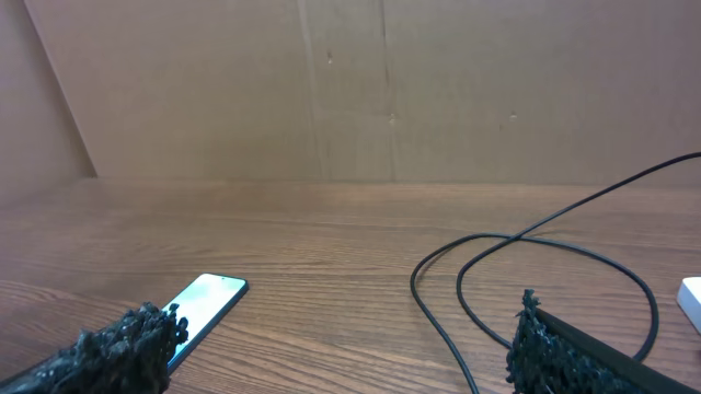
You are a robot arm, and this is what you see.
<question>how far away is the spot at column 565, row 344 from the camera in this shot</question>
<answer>0.07 m</answer>
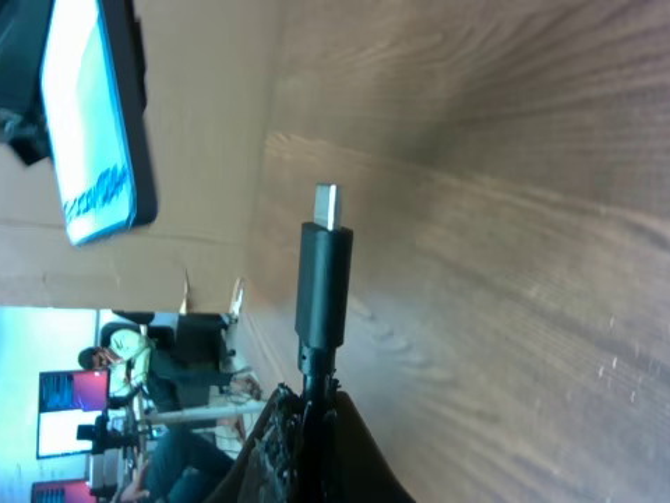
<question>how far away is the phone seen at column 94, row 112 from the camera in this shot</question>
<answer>0.13 m</answer>
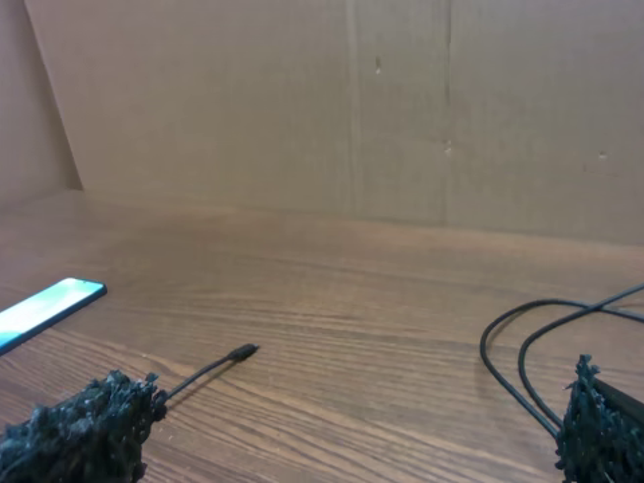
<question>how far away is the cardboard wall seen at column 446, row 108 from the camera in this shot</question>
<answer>0.58 m</answer>
